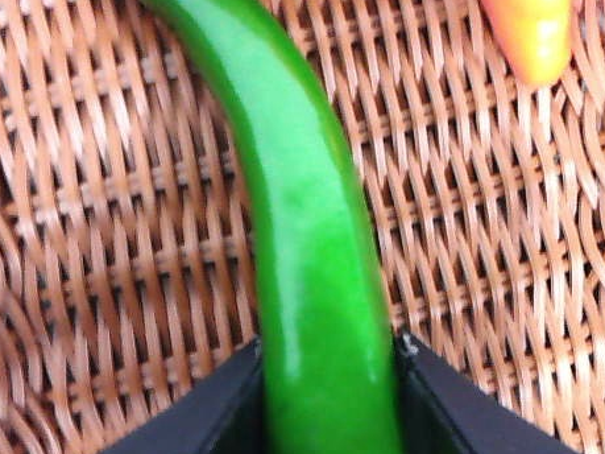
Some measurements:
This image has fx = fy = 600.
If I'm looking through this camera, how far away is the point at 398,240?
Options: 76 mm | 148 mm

148 mm

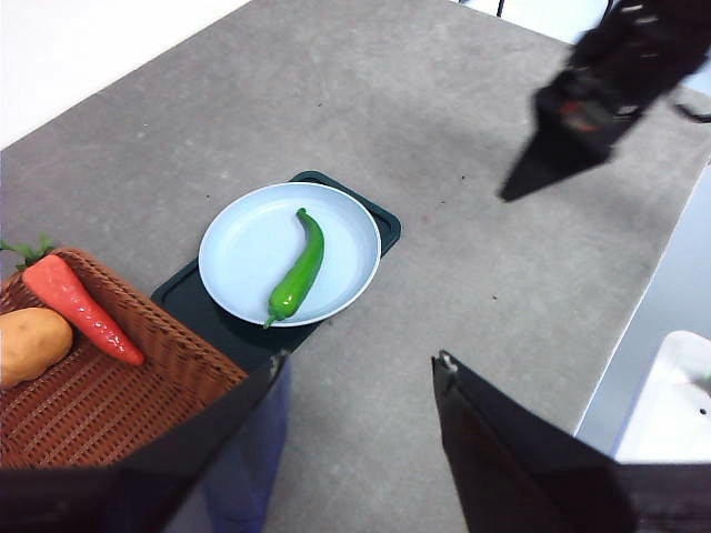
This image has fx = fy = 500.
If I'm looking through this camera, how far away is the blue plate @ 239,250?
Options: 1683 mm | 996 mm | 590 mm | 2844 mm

590 mm

